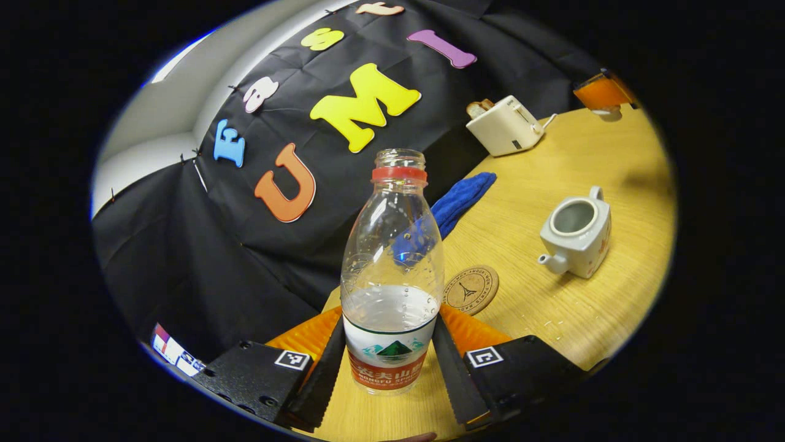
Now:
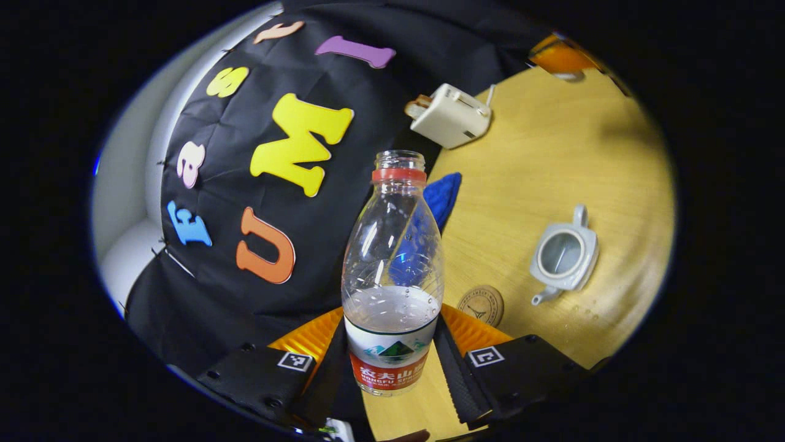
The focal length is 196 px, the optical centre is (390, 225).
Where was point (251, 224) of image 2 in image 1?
[287, 158]
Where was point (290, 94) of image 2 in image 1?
[372, 64]
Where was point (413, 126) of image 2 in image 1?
[468, 124]
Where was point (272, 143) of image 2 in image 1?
[339, 98]
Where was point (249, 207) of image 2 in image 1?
[292, 144]
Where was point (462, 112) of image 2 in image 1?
[516, 122]
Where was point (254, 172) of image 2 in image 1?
[313, 115]
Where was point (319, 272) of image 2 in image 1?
[325, 225]
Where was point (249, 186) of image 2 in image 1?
[303, 126]
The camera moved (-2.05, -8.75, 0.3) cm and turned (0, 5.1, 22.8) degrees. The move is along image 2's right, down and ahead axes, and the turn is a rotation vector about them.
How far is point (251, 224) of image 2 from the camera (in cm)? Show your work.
Same point in image 1: (287, 158)
Lens distortion: too large to triangulate
Estimated depth ≈ 58.9 cm
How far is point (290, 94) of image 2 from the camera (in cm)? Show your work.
Same point in image 1: (372, 64)
Lens distortion: too large to triangulate
Estimated depth ≈ 46.5 cm
